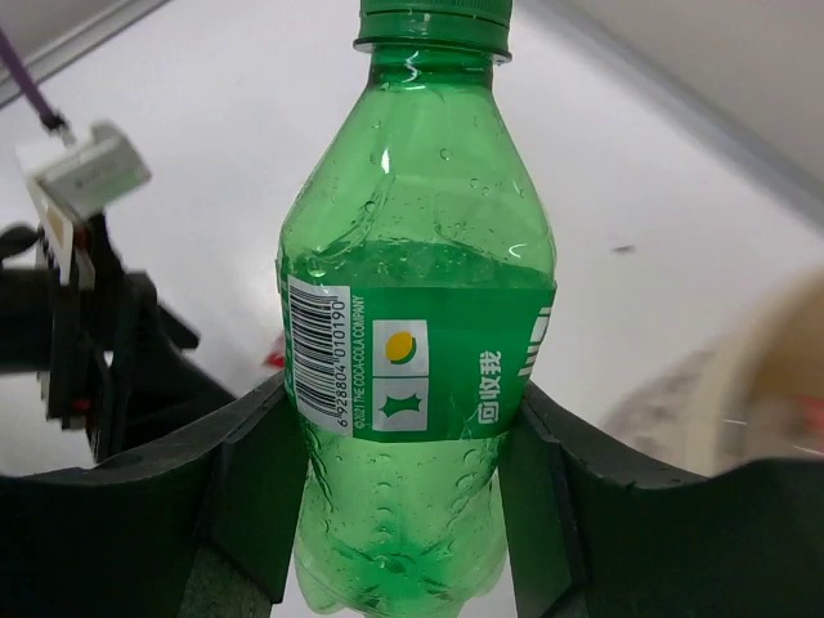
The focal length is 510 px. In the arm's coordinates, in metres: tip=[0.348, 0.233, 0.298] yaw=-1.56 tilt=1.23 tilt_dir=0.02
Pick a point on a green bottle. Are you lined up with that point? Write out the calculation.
Green bottle: pixel (416, 256)
Going straight down, the gripper lands at: (403, 370)
Error right in the picture ≈ 0.007 m
Error up in the picture ≈ 0.003 m
Picture right, in the arm's axes = (cos(yaw), sin(yaw)) = (cos(-1.56), sin(-1.56)) = (0.011, -1.000)
Picture up, in the arm's axes = (-sin(yaw), cos(yaw)) = (1.000, 0.011)
Move = error right * picture right + error up * picture up = 0.007 * (0.011, -1.000) + 0.003 * (1.000, 0.011) = (0.003, -0.007) m
Goal = tip + move = (0.348, 0.233) + (0.003, -0.007) = (0.351, 0.226) m
Distance to move = sqrt(0.003^2 + (-0.007)^2) = 0.008 m
Lined up (within 0.02 m)? 0.008 < 0.02, so yes
